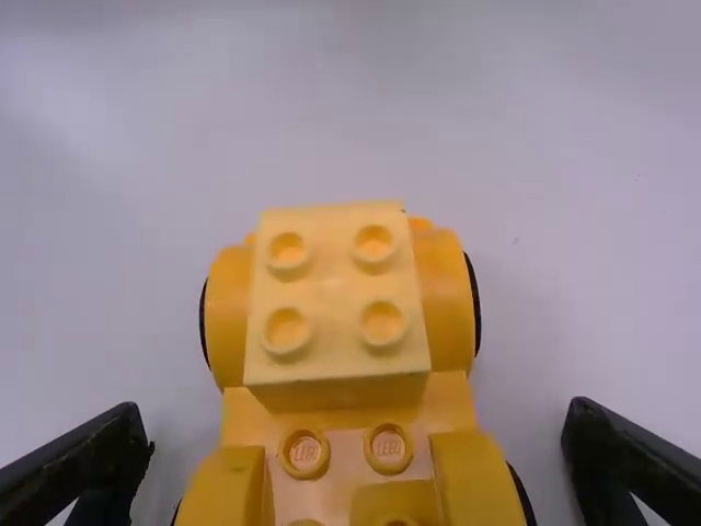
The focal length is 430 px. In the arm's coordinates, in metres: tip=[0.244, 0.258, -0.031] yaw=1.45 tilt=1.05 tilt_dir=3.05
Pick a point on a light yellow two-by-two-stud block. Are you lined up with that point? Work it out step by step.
Light yellow two-by-two-stud block: pixel (334, 290)
Where the gripper would land if lowered straight down: (355, 425)
Gap right in the image ≈ -0.002 m
Gap up in the image ≈ 0.017 m
Image right, in the arm's axes = (cos(yaw), sin(yaw)) = (cos(1.45), sin(1.45)) = (0.121, 0.993)
Image up, in the arm's axes = (-sin(yaw), cos(yaw)) = (-0.993, 0.121)
Move = gap right · image right + gap up · image up = -0.002 · (0.121, 0.993) + 0.017 · (-0.993, 0.121) = (-0.017, 0.000) m
Goal = tip + move = (0.244, 0.258) + (-0.017, 0.000) = (0.227, 0.258) m
Length of the move = √((-0.017)² + 0.000²) = 0.017 m
Lined up (within 0.02 m)? 0.017 < 0.02, so yes
